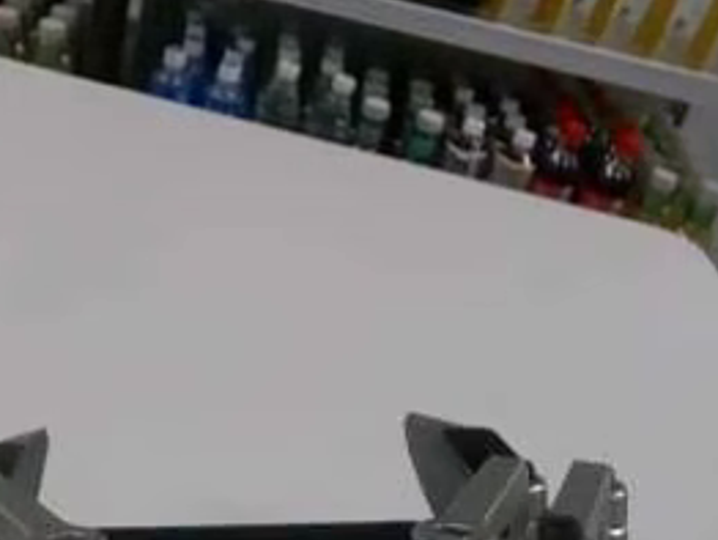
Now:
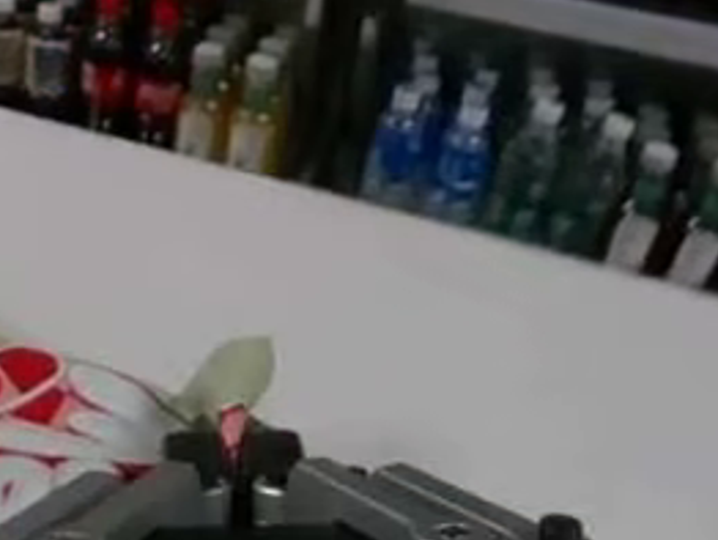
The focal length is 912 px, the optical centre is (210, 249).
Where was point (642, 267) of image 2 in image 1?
hidden
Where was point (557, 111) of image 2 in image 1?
[296, 70]
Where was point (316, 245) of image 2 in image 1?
[38, 99]
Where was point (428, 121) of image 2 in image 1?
[196, 78]
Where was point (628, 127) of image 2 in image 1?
[352, 84]
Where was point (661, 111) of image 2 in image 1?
[383, 73]
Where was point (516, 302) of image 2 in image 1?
[166, 133]
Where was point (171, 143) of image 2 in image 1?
out of view
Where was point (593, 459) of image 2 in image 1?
[189, 204]
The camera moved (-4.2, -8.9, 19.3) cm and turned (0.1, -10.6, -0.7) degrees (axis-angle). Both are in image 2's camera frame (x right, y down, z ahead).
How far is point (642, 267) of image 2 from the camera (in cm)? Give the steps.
In image 1: hidden, so can't triangulate
Depth by eye ≈ 111.2 cm
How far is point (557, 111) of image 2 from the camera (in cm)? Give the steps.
In image 1: (296, 70)
Lens distortion: small
With the camera's turn undone = (296, 70) rotated by (-0.1, 10.6, 0.7) degrees = (474, 67)
Shift in x = 474 − 557 = -83 px
Pixels from centre = 474 − 210 = 264 px
Depth = (focal length × move right − pixels from centre × move ahead) / shift = (912 × (-4.2) − 264 × 19.3) / (-83) = (-3830.4 − 5095.2) / (-83) = -8925.6 / (-83) = 107.5 cm
